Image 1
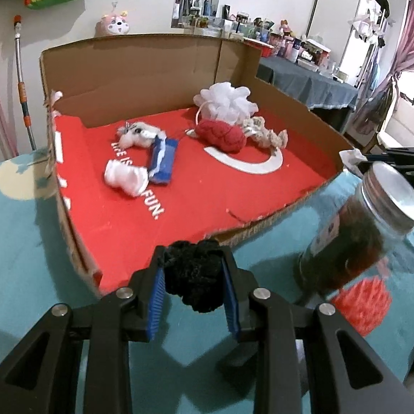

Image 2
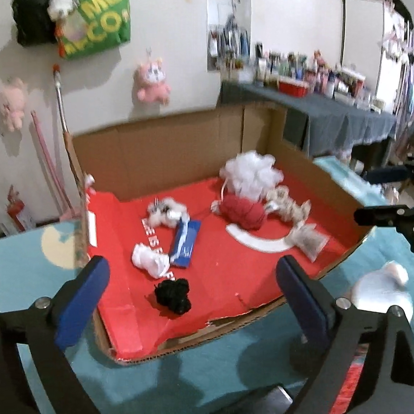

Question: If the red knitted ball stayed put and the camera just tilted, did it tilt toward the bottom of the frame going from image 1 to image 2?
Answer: no

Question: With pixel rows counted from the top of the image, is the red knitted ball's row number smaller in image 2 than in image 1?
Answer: no

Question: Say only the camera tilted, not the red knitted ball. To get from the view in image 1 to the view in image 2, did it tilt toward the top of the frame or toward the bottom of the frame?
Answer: toward the top of the frame

